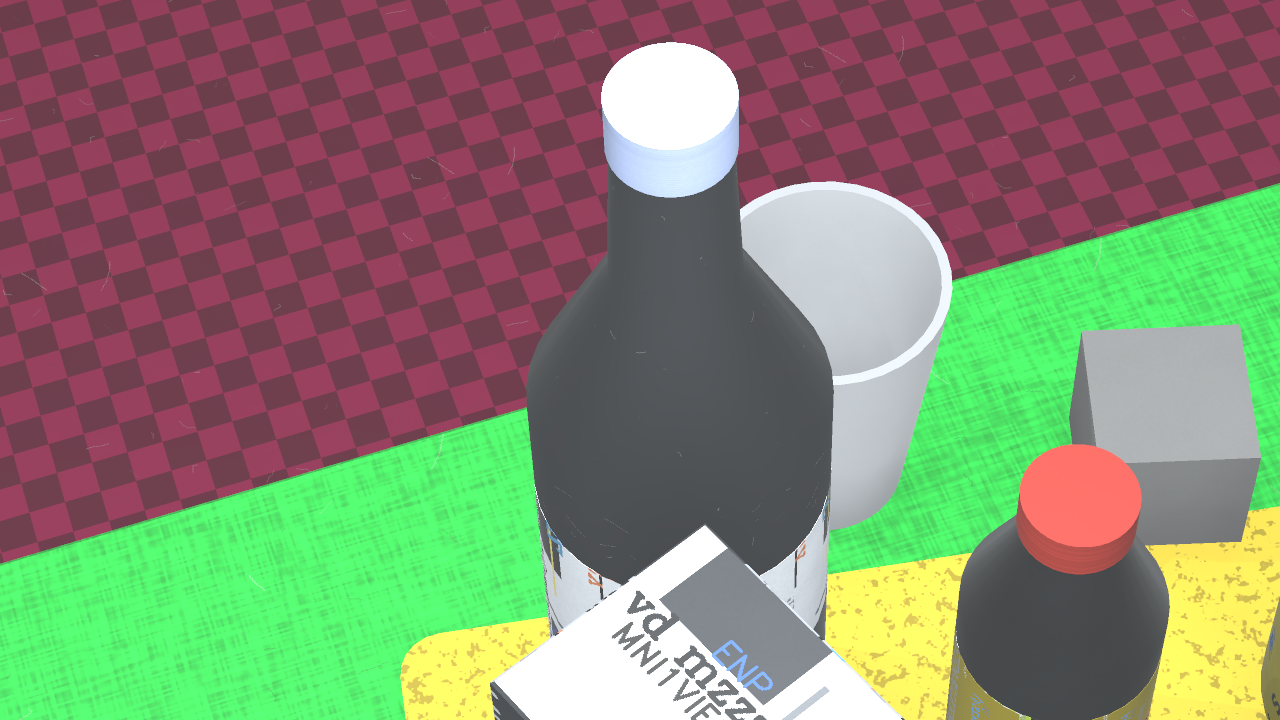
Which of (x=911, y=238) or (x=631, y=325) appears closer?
(x=631, y=325)

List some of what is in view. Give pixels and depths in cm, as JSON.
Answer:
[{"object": "cube", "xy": [1173, 425], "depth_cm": 96.6}]

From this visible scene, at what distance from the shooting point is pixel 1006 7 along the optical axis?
223.4cm

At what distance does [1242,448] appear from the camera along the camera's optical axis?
96.1cm

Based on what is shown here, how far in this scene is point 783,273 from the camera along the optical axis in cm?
98.5

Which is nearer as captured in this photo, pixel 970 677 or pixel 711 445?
pixel 711 445

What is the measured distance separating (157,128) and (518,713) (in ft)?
4.973

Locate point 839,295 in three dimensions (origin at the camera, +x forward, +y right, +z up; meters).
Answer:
(0.995, 0.060, 0.020)

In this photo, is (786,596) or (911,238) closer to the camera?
(786,596)

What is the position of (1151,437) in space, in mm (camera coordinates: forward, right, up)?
(964, 150, -23)

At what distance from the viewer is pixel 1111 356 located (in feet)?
3.216

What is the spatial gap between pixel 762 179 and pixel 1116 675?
4.378ft

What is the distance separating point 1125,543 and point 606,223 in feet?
4.412

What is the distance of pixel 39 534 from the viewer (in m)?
2.020

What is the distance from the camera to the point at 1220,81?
2193mm

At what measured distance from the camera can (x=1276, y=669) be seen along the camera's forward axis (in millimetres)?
937

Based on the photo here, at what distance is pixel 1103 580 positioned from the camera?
821 millimetres

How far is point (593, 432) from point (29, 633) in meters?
0.280
